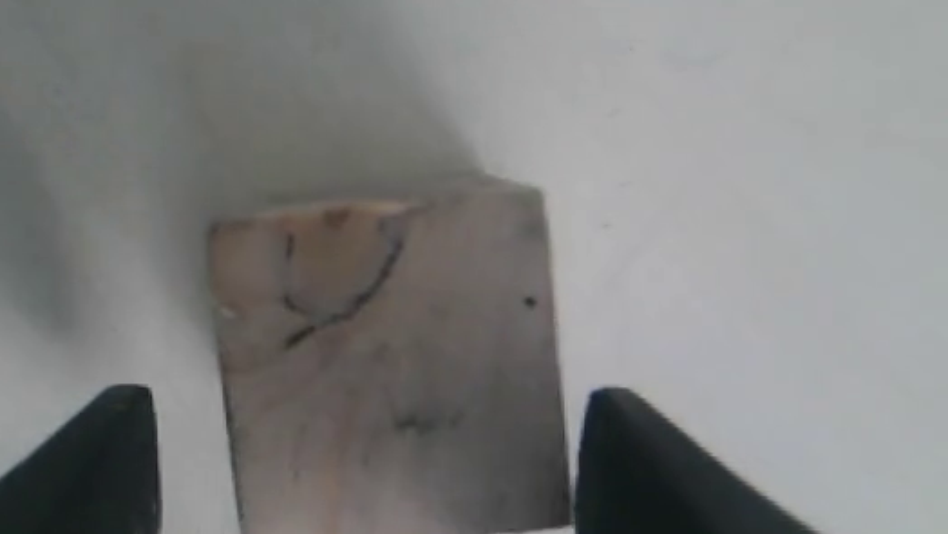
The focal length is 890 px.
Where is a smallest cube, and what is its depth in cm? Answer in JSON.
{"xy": [391, 384], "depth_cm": 10.2}
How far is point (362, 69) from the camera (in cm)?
13.3
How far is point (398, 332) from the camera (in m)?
0.101
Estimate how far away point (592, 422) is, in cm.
11.2
